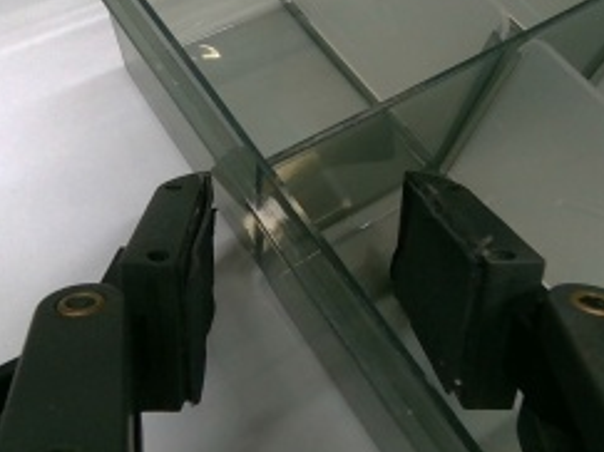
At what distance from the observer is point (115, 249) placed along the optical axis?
11.1 cm

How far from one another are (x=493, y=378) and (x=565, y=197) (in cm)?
3.9

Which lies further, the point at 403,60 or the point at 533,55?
the point at 403,60

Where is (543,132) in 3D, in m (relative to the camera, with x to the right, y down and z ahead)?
(0.041, -0.016, 0.093)

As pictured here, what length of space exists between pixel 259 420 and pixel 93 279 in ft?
0.143

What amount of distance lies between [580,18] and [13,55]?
0.418 ft

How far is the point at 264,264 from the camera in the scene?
0.108 meters

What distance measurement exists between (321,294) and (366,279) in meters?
0.039

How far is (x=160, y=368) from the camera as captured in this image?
6.9 centimetres

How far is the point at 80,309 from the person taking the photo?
0.201 feet

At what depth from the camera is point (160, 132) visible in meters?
0.126

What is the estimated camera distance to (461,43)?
0.326 ft

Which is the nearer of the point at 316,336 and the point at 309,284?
the point at 309,284

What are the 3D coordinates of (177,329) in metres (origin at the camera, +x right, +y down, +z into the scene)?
(-0.016, 0.013, 0.068)

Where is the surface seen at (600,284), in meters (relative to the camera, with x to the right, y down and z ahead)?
(0.053, 0.010, 0.099)

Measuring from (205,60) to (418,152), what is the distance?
6.2cm

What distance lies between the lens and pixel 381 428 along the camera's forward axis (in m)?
0.092

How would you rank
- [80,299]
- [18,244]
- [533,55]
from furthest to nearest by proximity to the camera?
[18,244], [533,55], [80,299]

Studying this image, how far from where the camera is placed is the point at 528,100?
9.3 cm

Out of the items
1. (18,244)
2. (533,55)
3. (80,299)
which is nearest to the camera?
(80,299)

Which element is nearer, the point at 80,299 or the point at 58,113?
the point at 80,299

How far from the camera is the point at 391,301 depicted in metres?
0.111

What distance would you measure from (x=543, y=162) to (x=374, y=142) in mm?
31
